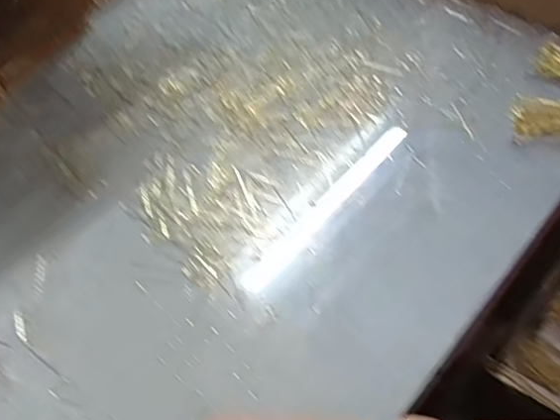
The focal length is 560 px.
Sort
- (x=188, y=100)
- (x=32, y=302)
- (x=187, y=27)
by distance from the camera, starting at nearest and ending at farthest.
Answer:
1. (x=32, y=302)
2. (x=188, y=100)
3. (x=187, y=27)

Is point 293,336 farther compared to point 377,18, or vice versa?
point 377,18

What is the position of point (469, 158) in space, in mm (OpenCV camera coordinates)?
(188, -51, 547)

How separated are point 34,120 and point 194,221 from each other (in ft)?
0.796

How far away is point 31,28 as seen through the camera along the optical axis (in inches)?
28.94

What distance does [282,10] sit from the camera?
718mm

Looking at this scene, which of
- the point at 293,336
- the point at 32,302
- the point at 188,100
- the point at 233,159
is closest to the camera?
the point at 293,336

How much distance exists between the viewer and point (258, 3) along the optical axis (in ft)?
2.375

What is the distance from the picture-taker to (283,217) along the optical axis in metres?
0.528

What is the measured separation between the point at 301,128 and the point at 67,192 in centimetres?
24.7

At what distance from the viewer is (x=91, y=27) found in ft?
2.381

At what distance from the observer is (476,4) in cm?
67.8

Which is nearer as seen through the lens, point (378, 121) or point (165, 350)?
point (165, 350)

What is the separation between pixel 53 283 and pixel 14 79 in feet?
0.995

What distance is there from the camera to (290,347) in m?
0.454

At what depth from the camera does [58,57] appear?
0.707 metres

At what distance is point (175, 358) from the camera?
463mm

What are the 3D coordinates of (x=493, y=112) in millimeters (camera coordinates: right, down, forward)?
(219, -100, 567)

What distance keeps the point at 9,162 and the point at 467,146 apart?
47.6cm

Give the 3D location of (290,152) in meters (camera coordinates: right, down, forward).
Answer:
(0.012, -0.059, 0.577)

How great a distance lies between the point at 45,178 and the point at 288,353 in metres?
0.320

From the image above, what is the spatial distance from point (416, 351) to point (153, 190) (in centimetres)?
29.7
